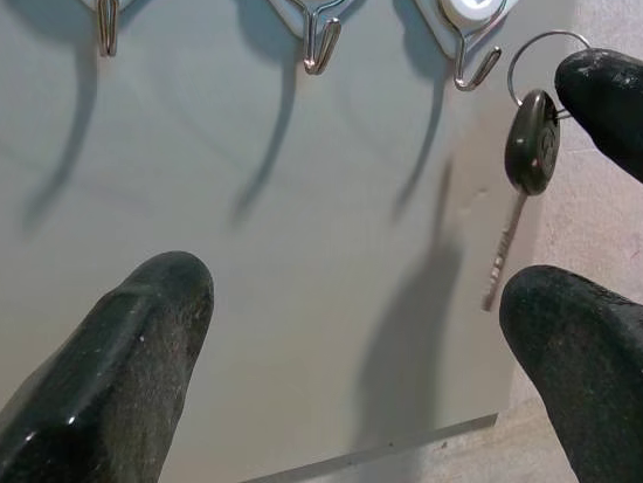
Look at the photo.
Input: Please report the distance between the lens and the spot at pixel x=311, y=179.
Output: Its depth is about 17.2 centimetres.
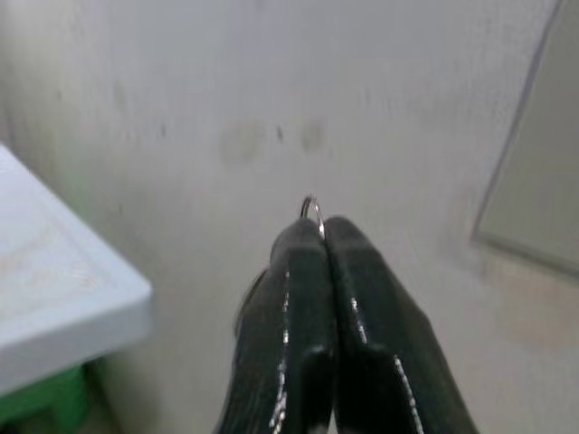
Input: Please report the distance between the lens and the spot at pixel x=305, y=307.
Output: Its depth is about 6.1 centimetres.
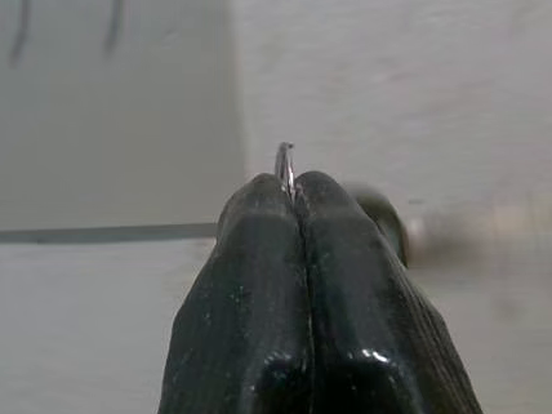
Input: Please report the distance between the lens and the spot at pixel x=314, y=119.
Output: Its depth is about 28.9 centimetres.
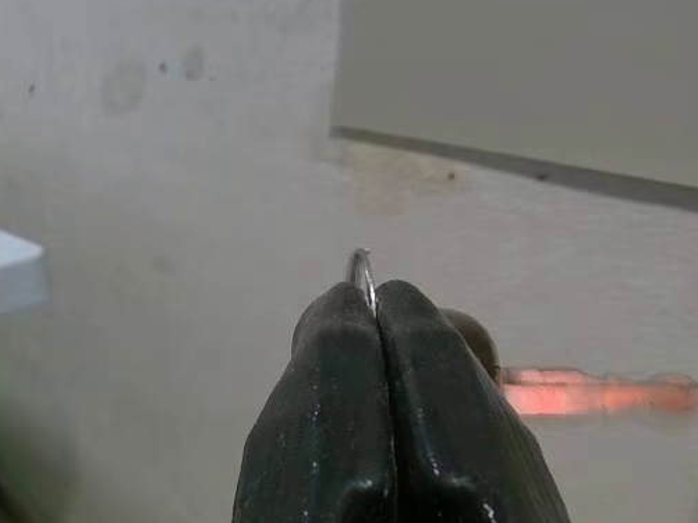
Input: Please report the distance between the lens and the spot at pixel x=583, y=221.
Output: Its depth is about 30.5 centimetres.
